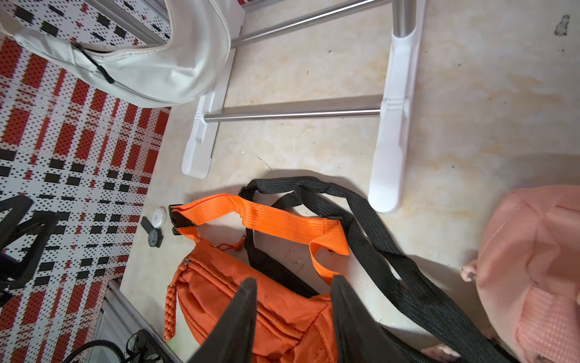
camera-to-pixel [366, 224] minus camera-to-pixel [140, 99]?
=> About -4.8 centimeters.
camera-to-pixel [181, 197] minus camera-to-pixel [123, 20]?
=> About 17.3 centimeters.
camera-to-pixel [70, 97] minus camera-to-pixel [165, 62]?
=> About 17.7 centimeters.
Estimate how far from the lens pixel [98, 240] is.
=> About 54.4 centimeters.
